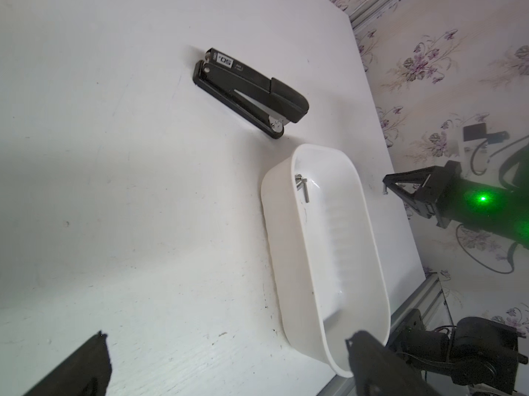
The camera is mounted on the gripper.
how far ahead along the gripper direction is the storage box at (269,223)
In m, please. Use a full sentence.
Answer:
Along where the gripper points, the separation between its tips and the storage box at (269,223) is 0.20 m.
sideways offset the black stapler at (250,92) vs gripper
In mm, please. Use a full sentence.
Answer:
Laterally, the black stapler at (250,92) lies away from the gripper tips by 23 mm right.
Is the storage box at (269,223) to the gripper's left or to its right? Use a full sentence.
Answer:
The storage box at (269,223) is positioned to the gripper's right.
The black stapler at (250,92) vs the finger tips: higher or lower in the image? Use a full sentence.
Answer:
The black stapler at (250,92) is higher in the image.
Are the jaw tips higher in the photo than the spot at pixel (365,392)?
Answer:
Yes.
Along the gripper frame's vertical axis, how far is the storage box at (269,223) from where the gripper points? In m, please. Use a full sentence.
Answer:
The gripper's vertical error to the storage box at (269,223), expressed in its own frame, is 0.07 m down.
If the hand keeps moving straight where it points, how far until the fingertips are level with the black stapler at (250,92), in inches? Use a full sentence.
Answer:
Ignoring sideways offset, the black stapler at (250,92) is ahead of the fingertips along the gripper's pointing direction by 11 in.
